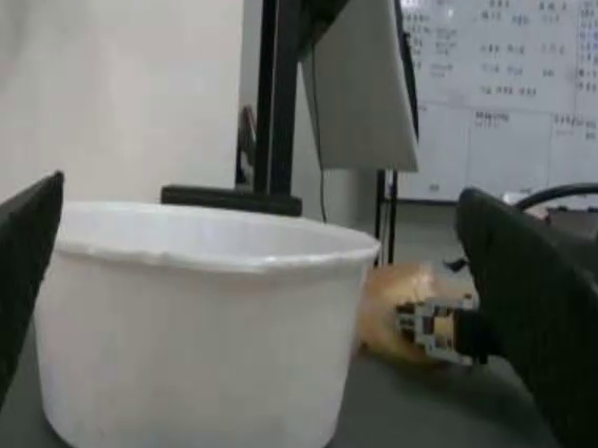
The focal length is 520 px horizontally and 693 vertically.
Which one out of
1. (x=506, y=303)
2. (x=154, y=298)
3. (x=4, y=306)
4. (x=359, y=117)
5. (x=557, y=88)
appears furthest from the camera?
(x=557, y=88)

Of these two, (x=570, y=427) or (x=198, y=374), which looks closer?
(x=570, y=427)

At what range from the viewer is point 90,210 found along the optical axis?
1.255ft

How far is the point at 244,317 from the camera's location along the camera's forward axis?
0.794ft

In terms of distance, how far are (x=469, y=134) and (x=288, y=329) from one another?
292.5 cm

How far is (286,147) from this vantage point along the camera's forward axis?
3.246ft

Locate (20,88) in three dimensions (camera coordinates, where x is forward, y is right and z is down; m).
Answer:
(0.792, -0.466, -0.172)

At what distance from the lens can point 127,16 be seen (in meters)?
0.811

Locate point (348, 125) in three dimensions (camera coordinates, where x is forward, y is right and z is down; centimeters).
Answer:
(205.4, 18.4, -29.4)

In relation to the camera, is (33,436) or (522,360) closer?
(522,360)

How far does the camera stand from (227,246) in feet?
1.454

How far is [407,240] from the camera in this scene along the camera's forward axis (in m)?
3.069

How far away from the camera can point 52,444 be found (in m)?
0.279

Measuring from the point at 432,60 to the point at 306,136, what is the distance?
29.33 inches

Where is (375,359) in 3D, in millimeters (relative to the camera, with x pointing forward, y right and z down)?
(477, 66, 90)

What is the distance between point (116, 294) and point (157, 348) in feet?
0.091

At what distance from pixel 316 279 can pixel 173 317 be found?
71 mm

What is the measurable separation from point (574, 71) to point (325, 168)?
1.682 meters

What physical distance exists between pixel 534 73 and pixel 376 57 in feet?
5.043

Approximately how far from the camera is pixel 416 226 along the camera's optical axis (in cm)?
306.9

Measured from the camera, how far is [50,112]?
2.628ft

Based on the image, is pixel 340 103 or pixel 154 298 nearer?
pixel 154 298

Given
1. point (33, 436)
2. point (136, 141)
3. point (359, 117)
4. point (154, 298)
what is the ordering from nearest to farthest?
1. point (154, 298)
2. point (33, 436)
3. point (136, 141)
4. point (359, 117)
